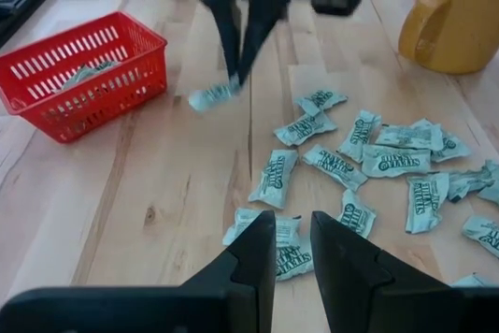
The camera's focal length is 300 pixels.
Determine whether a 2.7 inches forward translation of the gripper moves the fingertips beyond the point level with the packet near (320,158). No
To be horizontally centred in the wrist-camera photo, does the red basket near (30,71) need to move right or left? right
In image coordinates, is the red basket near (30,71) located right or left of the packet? left
